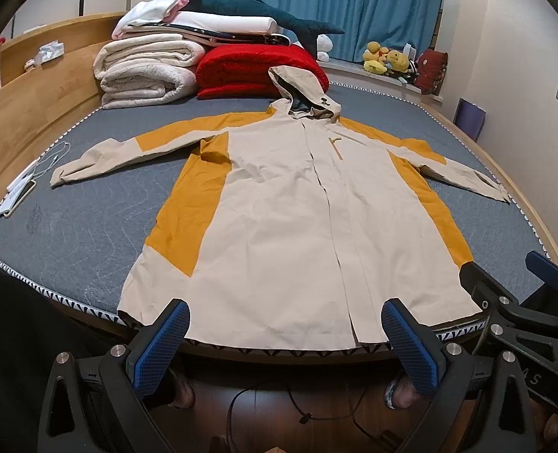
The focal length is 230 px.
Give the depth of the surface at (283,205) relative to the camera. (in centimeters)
The distance from the camera to the surface at (283,205) is 39.4 centimetres.

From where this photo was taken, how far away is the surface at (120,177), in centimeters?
Along the camera's viewing axis, the surface at (120,177) is 46.0 centimetres out.

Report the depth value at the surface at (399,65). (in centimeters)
From the viewpoint of this photo, the surface at (399,65) is 115.3 centimetres away.

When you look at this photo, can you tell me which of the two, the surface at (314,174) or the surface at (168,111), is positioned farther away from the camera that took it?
Ranking the surface at (314,174) and the surface at (168,111) by depth, the farther comes out as the surface at (168,111).

